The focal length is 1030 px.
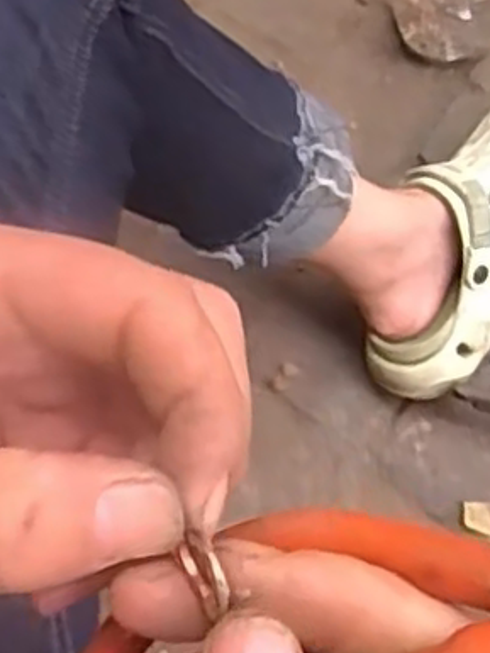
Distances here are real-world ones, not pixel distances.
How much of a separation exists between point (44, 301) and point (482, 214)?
57.0 centimetres

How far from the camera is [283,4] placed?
34.95 inches

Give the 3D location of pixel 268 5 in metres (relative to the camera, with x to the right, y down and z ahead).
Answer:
(0.021, -0.281, 0.889)

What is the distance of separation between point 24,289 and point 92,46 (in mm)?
289

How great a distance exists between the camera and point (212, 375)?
0.181m

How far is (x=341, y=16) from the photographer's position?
0.882m

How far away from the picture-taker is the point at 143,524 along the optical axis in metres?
0.172

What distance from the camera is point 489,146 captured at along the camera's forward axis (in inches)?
29.60

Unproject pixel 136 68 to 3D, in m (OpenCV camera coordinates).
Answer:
(-0.050, -0.120, 0.477)

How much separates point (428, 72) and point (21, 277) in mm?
732

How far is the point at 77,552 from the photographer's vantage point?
0.556 ft

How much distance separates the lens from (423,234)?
0.716 meters

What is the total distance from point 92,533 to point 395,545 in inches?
2.07

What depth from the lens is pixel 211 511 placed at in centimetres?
17.6

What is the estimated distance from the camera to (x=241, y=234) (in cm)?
62.4

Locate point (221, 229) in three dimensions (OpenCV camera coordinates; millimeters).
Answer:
(-14, -57, 608)
